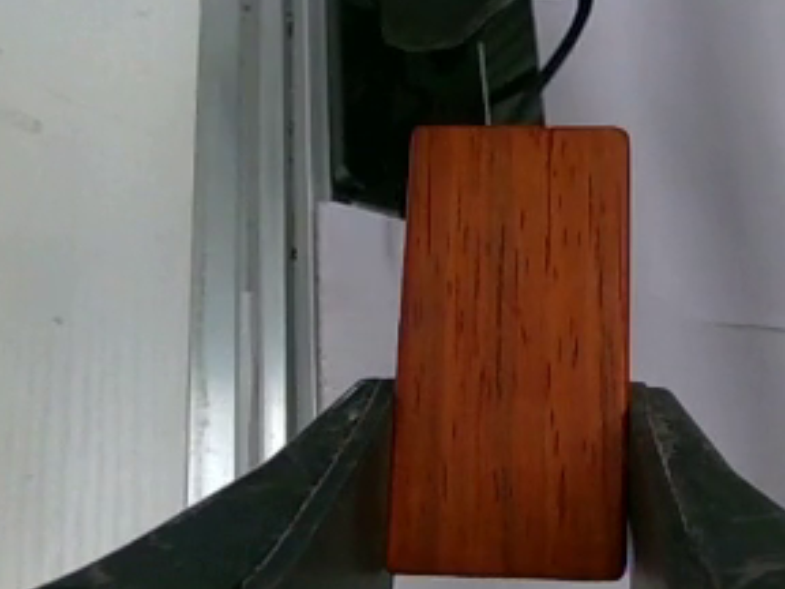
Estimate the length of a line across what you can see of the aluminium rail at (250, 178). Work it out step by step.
Actual span ≈ 4.9 cm
Endpoints: (197, 177), (331, 180)
Span in pixels = sqrt((331 - 197)^2 + (180 - 177)^2) = 134 px
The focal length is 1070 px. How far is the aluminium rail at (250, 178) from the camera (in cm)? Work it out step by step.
Depth = focal length * actual span / span in pixels = 1070 * 4.9 / 134 = 39.1 cm
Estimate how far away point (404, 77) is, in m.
0.442
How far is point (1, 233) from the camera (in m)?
0.322
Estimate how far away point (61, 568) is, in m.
0.297
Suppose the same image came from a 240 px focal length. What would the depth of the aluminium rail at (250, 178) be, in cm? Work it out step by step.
Depth = focal length * actual span / span in pixels = 240 * 4.9 / 134 = 8.8 cm
